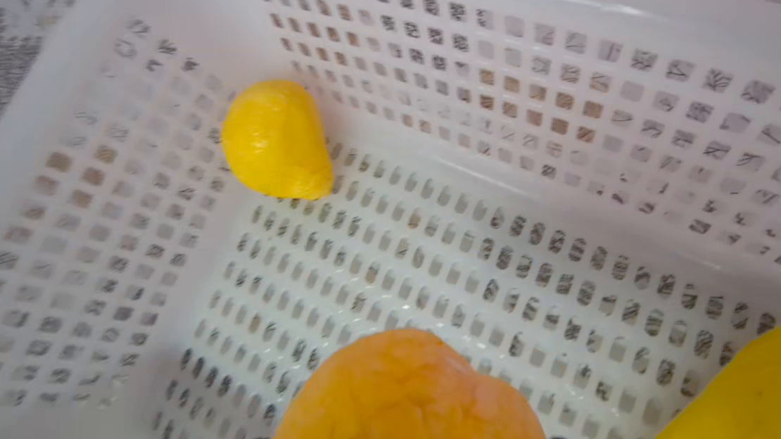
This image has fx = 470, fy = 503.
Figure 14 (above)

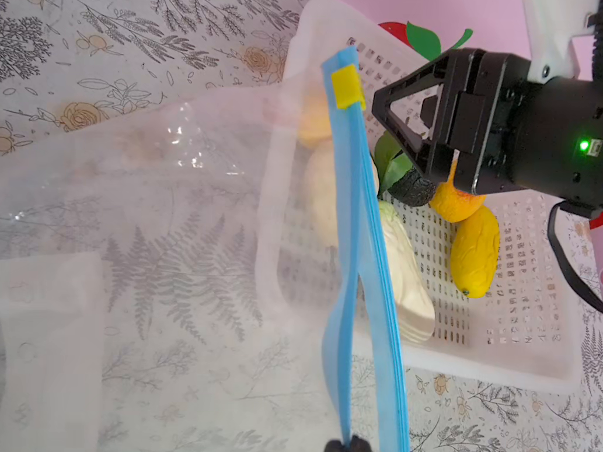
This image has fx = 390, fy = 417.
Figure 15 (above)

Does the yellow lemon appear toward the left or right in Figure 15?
Right.
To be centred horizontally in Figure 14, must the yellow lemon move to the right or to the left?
Right.
